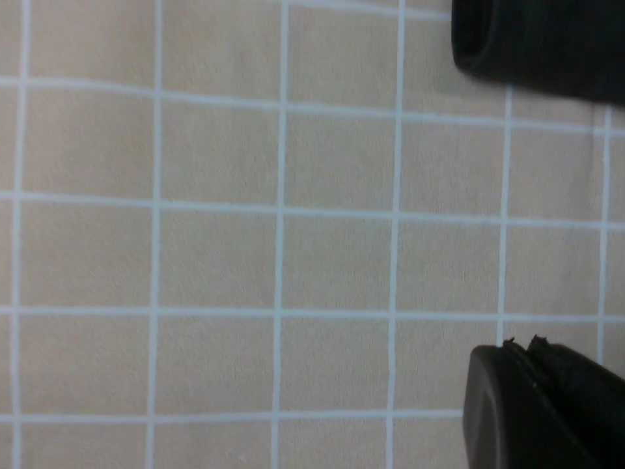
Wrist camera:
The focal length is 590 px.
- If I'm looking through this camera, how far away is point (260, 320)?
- 0.233 meters, roughly.
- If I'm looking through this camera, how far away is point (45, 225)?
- 0.216 meters, roughly.
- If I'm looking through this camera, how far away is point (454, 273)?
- 0.251 meters, roughly.
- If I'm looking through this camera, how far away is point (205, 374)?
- 0.228 meters, roughly.
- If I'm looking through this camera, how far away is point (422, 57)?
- 0.248 meters, roughly.
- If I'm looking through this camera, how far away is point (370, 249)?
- 0.243 meters, roughly.
